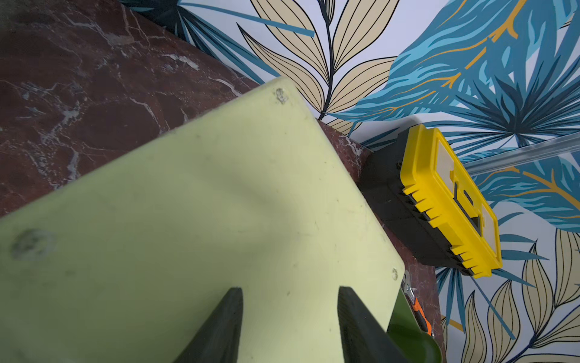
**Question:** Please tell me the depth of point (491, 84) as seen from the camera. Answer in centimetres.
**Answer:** About 41.1 cm from the camera.

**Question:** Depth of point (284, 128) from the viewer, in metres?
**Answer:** It's roughly 0.139 m from the lens.

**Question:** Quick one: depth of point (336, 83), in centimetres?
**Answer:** 43.5 cm, roughly.

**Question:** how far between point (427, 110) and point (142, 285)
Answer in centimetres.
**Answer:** It's about 59.8 cm.

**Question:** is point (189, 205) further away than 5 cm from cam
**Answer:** yep

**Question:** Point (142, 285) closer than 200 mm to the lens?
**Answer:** yep

